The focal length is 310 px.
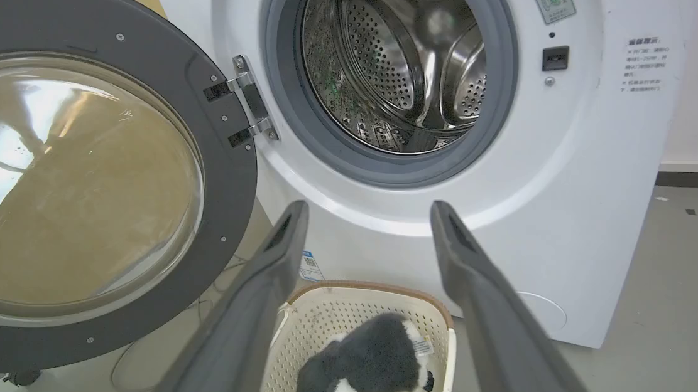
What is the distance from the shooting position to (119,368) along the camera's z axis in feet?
2.424

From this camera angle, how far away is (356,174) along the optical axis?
1.629ft

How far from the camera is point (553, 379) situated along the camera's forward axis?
0.056m

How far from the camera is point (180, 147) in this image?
423mm

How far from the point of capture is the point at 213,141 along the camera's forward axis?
44.9cm

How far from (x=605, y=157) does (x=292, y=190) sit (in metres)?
0.455

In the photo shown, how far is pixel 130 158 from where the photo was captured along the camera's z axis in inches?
15.49

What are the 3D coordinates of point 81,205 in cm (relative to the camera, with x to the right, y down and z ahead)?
(-32.3, 1.1, 37.7)

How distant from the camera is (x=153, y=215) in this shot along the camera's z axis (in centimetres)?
42.5

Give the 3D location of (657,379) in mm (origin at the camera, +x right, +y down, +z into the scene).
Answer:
(465, 278, 418)

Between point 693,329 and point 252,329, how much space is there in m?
0.727

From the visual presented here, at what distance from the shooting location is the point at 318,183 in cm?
54.9

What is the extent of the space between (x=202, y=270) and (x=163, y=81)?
0.273m

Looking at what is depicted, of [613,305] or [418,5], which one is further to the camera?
[418,5]

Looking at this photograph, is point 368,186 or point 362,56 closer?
point 368,186

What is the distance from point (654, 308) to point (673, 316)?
28mm

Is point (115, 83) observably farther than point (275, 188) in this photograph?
No

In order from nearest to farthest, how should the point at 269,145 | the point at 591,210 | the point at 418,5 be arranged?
1. the point at 591,210
2. the point at 269,145
3. the point at 418,5

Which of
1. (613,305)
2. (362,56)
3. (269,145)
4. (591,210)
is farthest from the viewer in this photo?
(362,56)

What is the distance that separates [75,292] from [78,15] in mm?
327

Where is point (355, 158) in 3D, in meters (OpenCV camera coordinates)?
(0.012, -0.062, 0.506)

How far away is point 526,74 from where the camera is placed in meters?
0.299

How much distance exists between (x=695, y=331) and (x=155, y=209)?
0.853 meters
